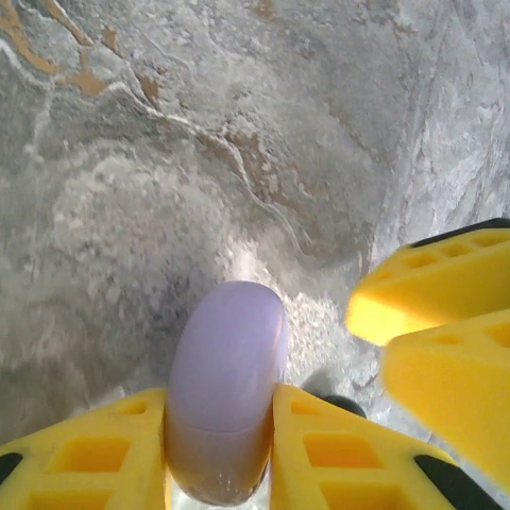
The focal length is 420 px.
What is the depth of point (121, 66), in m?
0.086
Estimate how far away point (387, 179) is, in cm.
20.4
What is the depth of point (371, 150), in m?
0.184
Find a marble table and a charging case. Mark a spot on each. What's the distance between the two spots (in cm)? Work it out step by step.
Marble table: pixel (24, 213), depth ≈ 7.7 cm
Charging case: pixel (226, 372), depth ≈ 7.6 cm
Gap in the image plane ≈ 4.7 cm
Depth gap = 7.7 - 7.6 = 0.1 cm
Total distance = sqrt(gap in the image plane^2 + depth gap^2) = sqrt(4.7^2 + 0.1^2) = 4.7 cm
